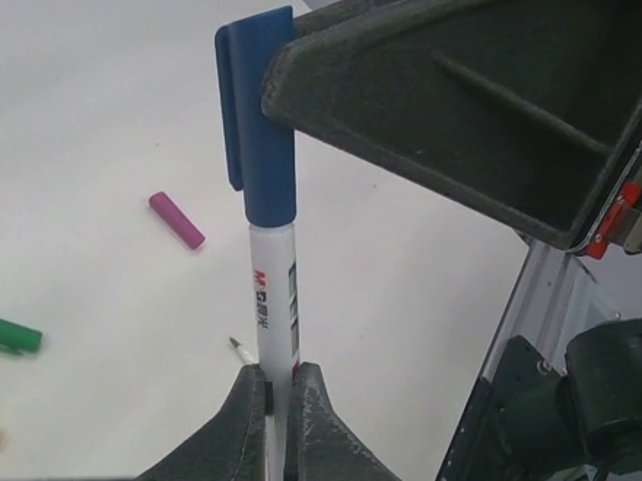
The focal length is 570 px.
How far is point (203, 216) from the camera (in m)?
0.382
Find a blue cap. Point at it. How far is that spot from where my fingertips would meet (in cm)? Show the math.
Where the fingertips would meet: at (283, 377), depth ≈ 14.8 cm
Blue cap: at (260, 146), depth ≈ 11.0 cm
Forward = object depth − fingertip depth = 11.0 − 14.8 = -3.8 cm
Right of the fingertips ≈ -0.2 cm
Down from the fingertips ≈ -5.1 cm
Total distance = √(forward² + right² + down²) = √((-3.8)² + (-0.2)² + (-5.1)²) = 6.4 cm
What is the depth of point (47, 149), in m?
0.337
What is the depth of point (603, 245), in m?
0.137
